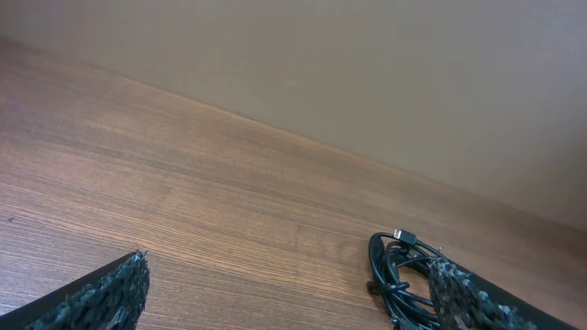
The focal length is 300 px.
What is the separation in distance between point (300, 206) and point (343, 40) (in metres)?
0.322

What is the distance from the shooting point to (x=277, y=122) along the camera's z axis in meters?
0.620

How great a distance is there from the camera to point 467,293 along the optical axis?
77 mm

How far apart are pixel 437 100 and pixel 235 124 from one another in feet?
1.337

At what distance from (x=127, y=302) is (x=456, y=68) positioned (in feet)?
2.127

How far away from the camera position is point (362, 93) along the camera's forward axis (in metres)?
0.593

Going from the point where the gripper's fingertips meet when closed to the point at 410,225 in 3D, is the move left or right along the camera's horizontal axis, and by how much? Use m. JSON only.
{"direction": "right", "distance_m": 0.193}

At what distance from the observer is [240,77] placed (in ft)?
1.876

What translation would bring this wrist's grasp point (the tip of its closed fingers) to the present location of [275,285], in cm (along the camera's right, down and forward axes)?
(-1.8, 8.6, 20.3)

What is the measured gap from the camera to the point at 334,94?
0.594 m

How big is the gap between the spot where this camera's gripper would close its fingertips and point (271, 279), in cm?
22.4

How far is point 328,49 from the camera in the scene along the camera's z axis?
550mm

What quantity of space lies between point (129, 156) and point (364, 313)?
33.7cm

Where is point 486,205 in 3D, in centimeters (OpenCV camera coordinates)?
(44.9, 9.3, 68.9)

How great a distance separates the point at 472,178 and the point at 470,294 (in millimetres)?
731

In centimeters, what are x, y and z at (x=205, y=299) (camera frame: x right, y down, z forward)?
(-7.7, 11.7, 25.9)

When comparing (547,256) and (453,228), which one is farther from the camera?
(547,256)

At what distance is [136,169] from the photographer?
364mm

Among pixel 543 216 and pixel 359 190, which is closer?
pixel 359 190

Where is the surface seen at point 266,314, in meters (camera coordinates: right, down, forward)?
(-0.025, 0.135, 0.268)

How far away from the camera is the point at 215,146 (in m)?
0.474

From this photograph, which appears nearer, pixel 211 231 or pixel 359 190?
pixel 211 231

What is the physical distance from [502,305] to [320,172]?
461 mm

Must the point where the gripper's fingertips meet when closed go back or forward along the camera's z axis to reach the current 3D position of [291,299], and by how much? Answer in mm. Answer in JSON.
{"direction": "forward", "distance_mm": 195}

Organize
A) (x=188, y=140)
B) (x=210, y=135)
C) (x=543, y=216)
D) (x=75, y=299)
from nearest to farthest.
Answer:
(x=75, y=299), (x=188, y=140), (x=210, y=135), (x=543, y=216)

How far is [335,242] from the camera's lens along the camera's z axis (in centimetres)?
38.4

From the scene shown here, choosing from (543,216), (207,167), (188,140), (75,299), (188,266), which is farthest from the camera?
(543,216)
